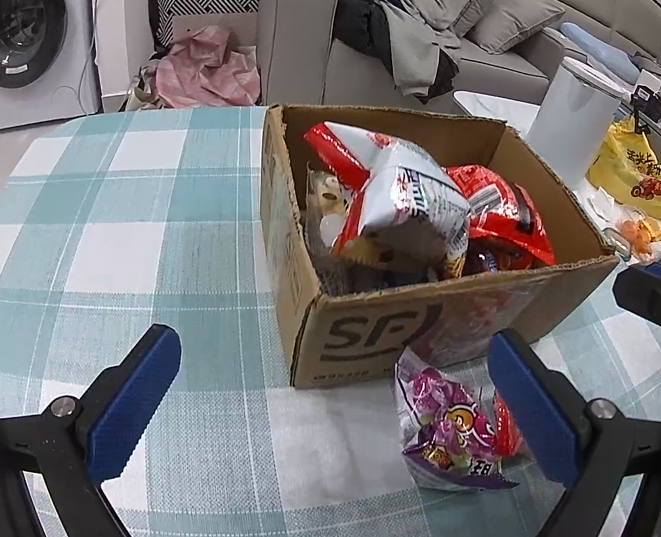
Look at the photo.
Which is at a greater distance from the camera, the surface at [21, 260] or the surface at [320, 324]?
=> The surface at [21, 260]
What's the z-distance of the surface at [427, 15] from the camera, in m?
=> Approximately 1.056 m
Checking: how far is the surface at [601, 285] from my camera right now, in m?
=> Approximately 0.310 m
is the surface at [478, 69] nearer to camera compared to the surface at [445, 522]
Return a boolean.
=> False
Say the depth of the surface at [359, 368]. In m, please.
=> Approximately 0.202 m
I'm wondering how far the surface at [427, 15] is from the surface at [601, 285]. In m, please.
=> Approximately 1.183 m
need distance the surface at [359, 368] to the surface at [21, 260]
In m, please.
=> Approximately 0.282 m
